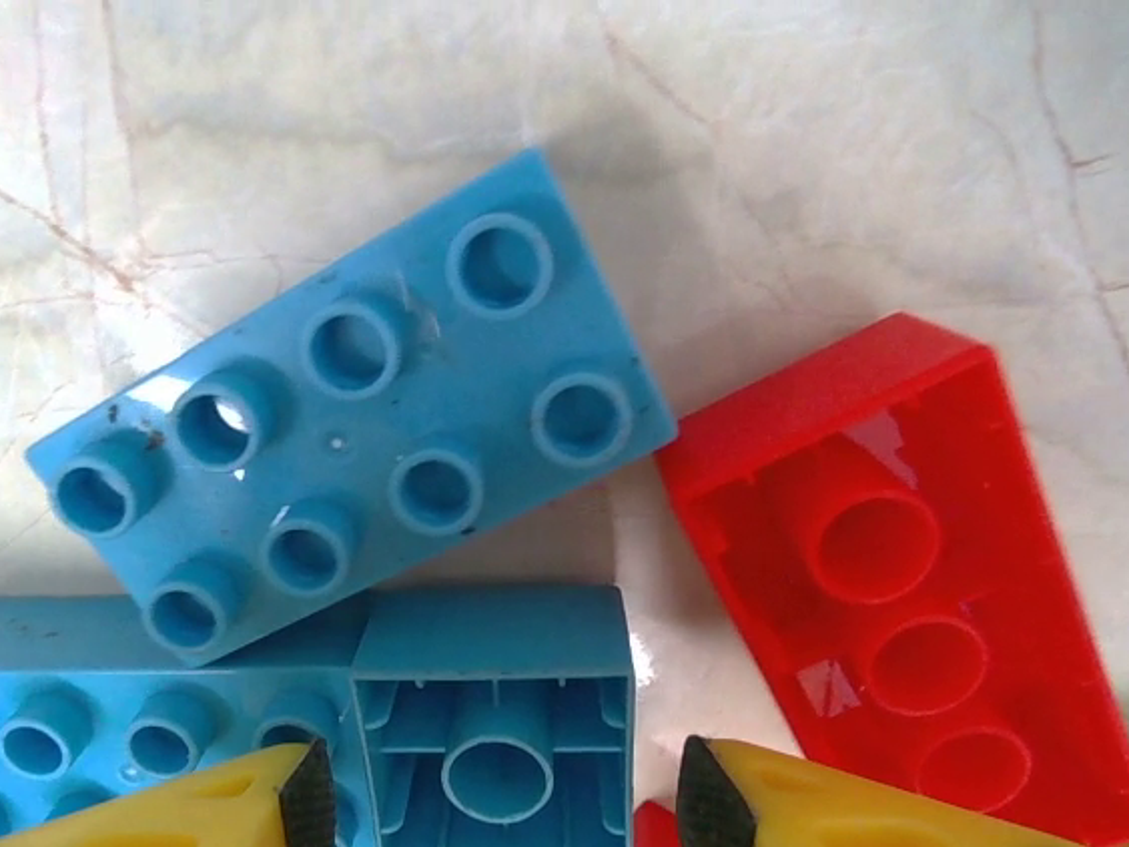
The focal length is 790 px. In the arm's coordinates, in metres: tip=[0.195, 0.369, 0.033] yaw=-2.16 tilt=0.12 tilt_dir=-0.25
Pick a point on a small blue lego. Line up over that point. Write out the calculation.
Small blue lego: at (498, 685)
Where the gripper would land: (504, 780)
Offset right in the picture ≈ 0.000 m
Offset up in the picture ≈ 0.009 m
Picture right, in the arm's axes = (cos(yaw), sin(yaw)) = (cos(-2.16), sin(-2.16)) = (-0.556, -0.831)
Picture up, in the arm's axes = (-sin(yaw), cos(yaw)) = (0.831, -0.556)
Move = offset right * picture right + offset up * picture up = 0.000 * (-0.556, -0.831) + 0.009 * (0.831, -0.556) = (0.007, -0.005) m
New position = tip + move = (0.195, 0.369) + (0.007, -0.005) = (0.202, 0.364) m
Distance to move = sqrt(0.007^2 + (-0.005)^2) = 0.009 m
Lined up before the move (within 0.02 m)? 0.009 < 0.02, so yes
